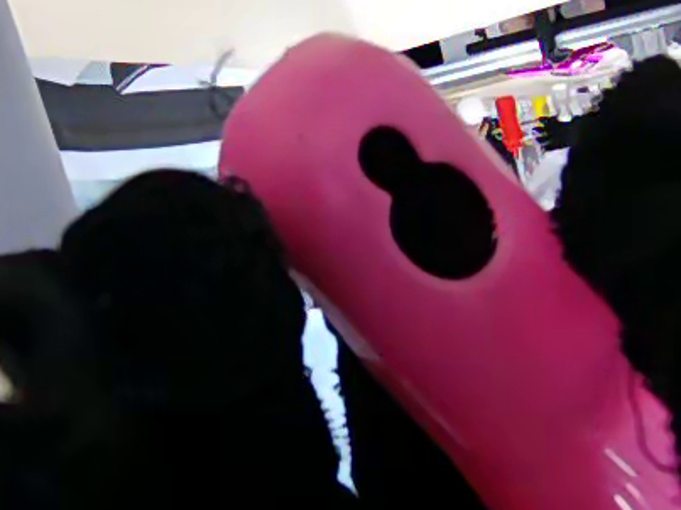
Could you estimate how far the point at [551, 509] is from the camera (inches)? about 4.1 inches
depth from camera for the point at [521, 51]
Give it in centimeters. about 102.8 centimeters
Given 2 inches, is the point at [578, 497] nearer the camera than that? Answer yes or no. no
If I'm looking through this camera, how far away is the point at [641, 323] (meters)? about 0.086 meters
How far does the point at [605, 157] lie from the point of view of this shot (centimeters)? about 9.5 centimeters
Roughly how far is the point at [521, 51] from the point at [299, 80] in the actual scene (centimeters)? about 97.5 centimeters
